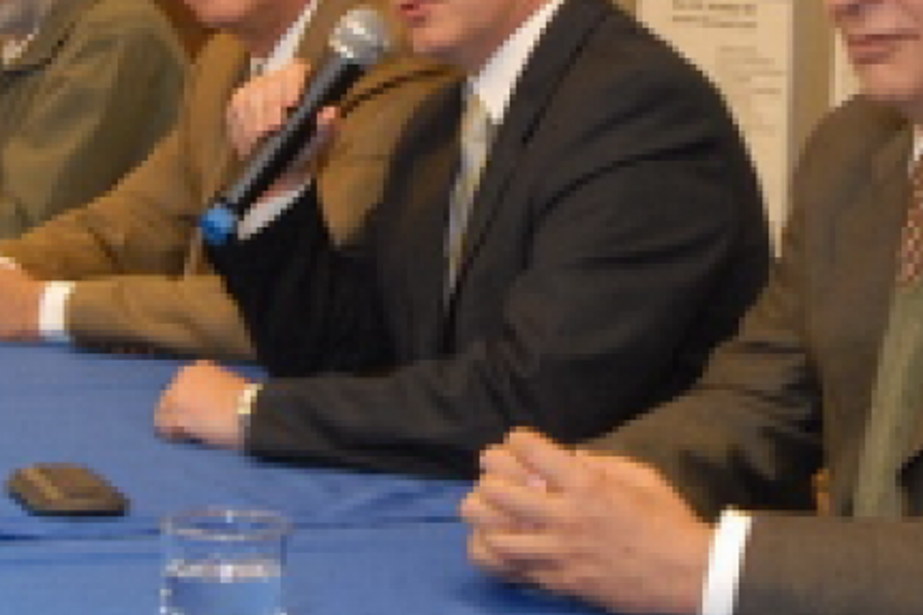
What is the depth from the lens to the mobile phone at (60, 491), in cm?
218.0
